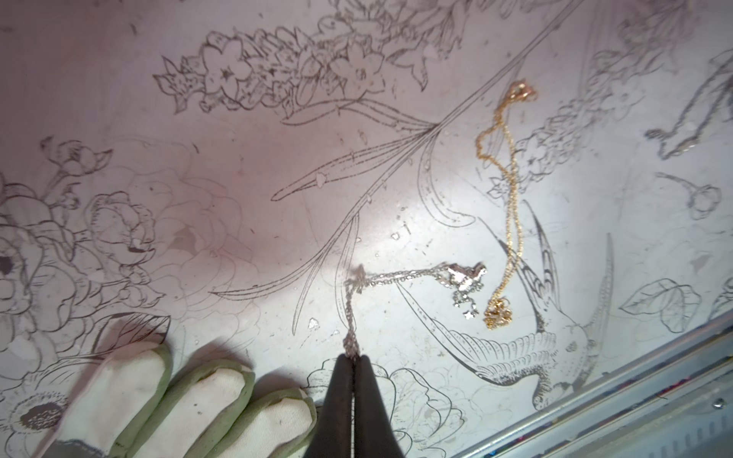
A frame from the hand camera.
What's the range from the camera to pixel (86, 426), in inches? It's 5.4 in away.
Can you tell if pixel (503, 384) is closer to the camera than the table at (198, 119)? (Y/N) N
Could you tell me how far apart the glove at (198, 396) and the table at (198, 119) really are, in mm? Estimated: 130 mm.
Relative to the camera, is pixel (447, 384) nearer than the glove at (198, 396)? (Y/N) N
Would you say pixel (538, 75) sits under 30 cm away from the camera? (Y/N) Y
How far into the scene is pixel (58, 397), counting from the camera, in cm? It's roughly 13.7 cm from the lens.
